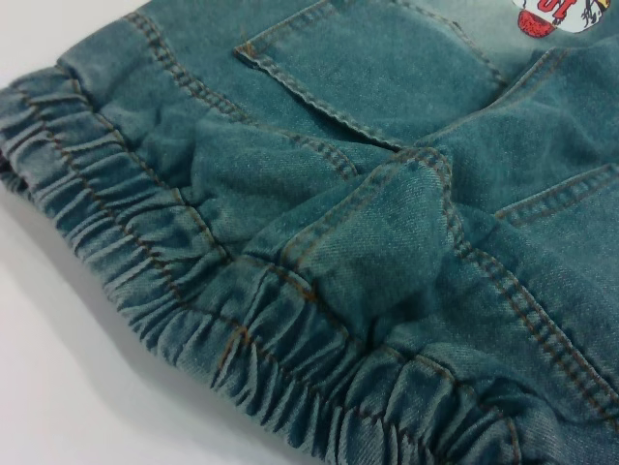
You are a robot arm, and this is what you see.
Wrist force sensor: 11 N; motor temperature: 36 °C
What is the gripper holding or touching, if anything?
No gripper is visible

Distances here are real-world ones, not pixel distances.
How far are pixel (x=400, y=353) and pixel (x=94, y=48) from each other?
179 mm

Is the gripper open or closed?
The gripper can't be seen in this photo, so there's no way to tell.

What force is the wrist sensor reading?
11 N

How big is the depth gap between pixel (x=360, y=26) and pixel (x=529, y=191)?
48 mm

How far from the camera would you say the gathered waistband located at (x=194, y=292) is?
215 mm

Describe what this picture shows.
A close-up of a blue denim garment with an elastic gathered waistband, brown stitching, pockets and part of a colourful patch, lying on a white surface.

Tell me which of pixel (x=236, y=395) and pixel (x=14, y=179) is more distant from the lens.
Pixel (x=14, y=179)

